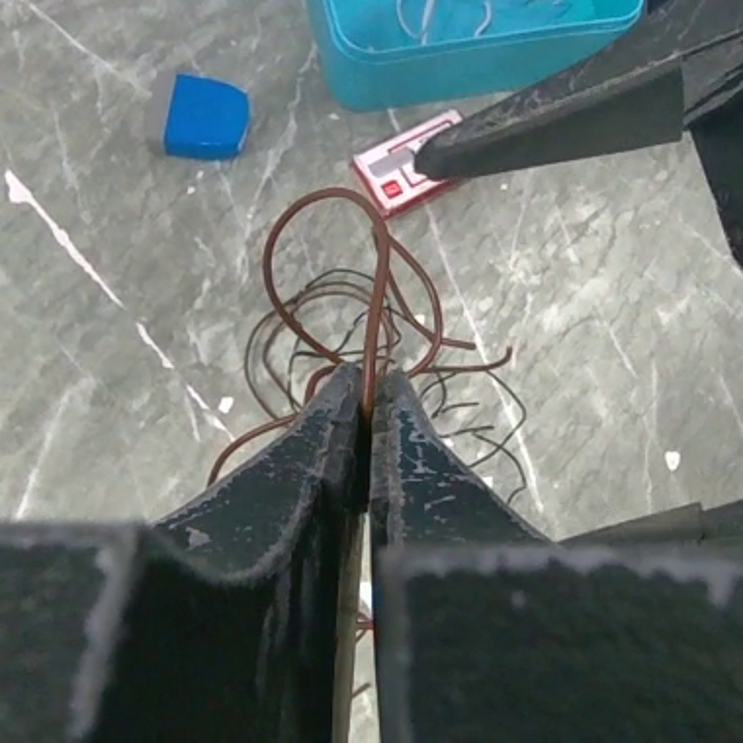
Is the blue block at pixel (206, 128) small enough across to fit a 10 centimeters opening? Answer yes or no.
yes
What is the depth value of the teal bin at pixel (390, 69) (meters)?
0.463
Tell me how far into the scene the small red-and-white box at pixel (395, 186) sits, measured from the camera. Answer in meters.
0.472
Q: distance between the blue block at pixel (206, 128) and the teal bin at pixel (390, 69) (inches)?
4.1
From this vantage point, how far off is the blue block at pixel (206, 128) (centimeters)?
46.0
